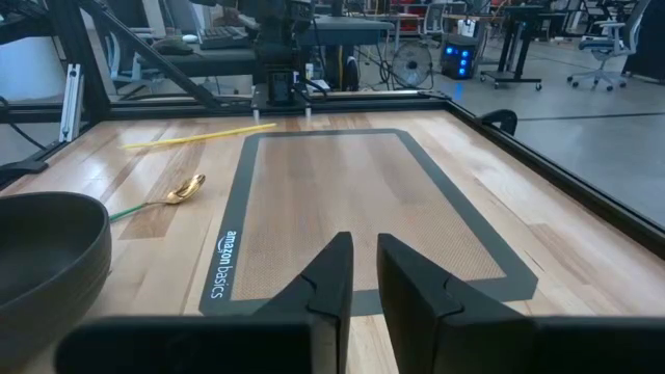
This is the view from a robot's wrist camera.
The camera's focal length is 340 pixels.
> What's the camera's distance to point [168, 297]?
around 27.6cm
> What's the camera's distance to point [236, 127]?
around 63.0cm
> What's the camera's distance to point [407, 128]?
around 63.4cm
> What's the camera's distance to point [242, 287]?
around 28.6cm
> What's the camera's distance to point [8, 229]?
around 26.4cm
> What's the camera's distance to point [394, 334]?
around 8.7cm
